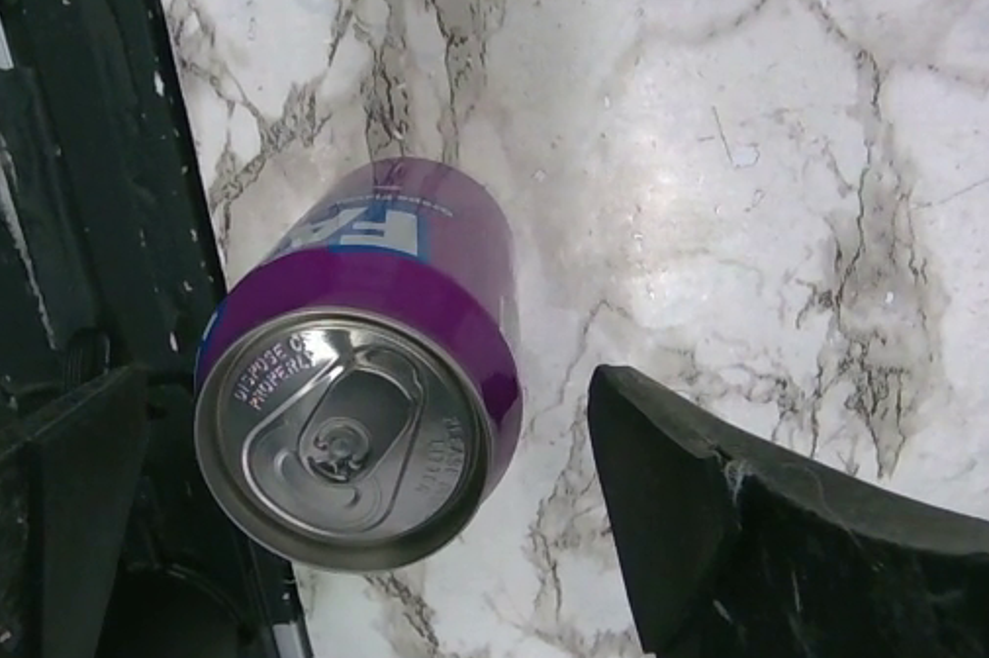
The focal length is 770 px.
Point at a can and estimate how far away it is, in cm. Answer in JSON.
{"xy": [357, 416], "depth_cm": 13.5}
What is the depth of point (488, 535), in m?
0.28
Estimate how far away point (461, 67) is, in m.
0.22
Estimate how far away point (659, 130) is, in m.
0.22
